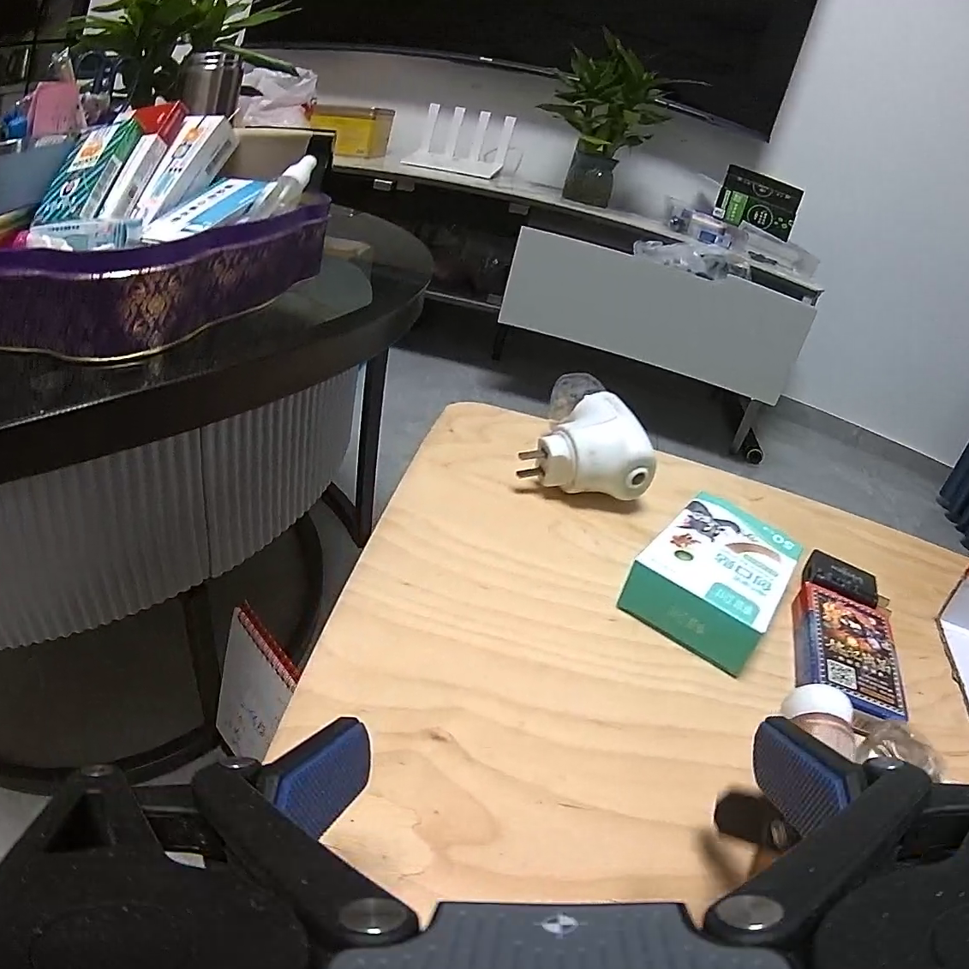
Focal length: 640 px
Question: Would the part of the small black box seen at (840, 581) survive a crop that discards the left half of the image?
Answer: yes

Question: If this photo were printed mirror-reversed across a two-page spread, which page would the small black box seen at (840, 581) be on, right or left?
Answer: left

